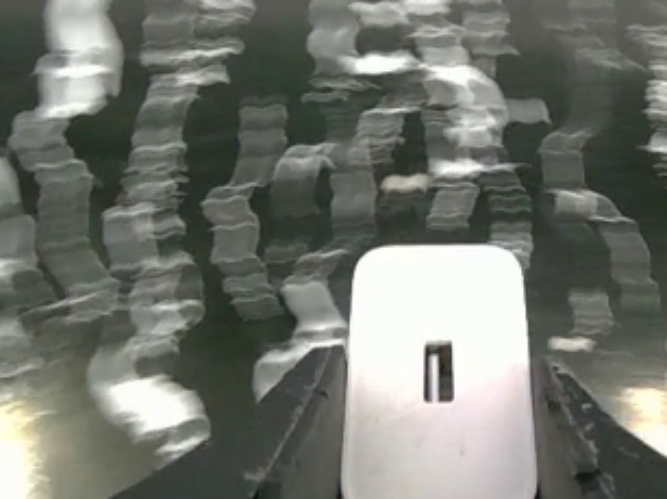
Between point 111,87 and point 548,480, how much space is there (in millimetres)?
244

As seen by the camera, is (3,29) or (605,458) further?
(3,29)

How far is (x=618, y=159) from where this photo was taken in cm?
34.4

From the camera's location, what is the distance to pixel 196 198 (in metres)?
0.31

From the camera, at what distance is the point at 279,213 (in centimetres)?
31.8

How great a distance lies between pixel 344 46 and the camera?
0.33 m

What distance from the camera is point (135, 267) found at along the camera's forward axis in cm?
30.7

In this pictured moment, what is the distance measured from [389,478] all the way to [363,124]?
0.722ft

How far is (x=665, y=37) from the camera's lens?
0.36 metres

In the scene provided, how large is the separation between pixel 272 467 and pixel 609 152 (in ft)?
0.95

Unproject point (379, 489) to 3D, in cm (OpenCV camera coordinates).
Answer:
(0.7, 3.5, 12.4)

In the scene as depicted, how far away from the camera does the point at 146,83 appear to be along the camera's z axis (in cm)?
31.8

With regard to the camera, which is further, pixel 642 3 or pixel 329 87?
pixel 642 3

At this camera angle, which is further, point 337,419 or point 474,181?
point 474,181

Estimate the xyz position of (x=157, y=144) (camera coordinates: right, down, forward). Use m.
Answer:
(-0.062, -0.038, 0.315)

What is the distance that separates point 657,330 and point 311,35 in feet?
0.60

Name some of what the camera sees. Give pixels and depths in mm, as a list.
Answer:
- white plug (435,441): 126 mm

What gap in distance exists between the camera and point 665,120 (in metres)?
0.35
